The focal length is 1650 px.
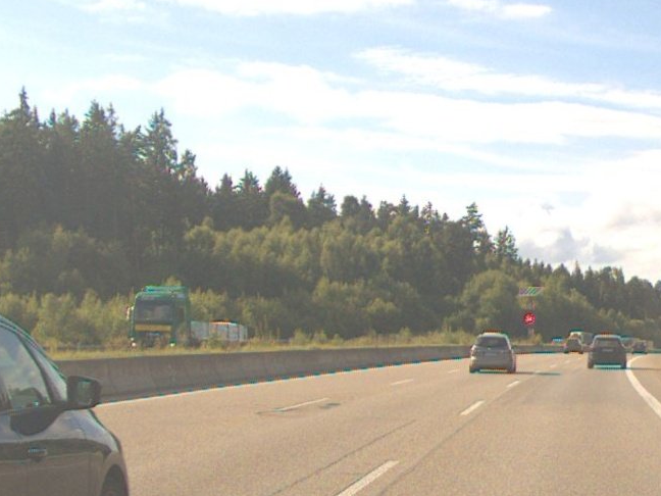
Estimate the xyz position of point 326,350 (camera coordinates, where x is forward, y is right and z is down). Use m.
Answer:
(67.98, -0.14, 4.01)

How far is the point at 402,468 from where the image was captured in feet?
59.3

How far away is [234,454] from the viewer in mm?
20411

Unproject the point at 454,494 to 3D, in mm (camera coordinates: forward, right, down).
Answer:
(15486, 1154, 2211)

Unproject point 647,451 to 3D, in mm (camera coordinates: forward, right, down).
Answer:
(20971, 4068, 2513)

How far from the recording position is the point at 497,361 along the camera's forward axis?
214 ft

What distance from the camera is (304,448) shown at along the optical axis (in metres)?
21.6

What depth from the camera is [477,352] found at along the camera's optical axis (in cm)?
6532

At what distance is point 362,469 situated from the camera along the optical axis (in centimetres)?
1843

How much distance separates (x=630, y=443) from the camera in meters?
22.8

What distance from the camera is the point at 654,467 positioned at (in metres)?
18.3

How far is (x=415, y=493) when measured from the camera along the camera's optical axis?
1563cm
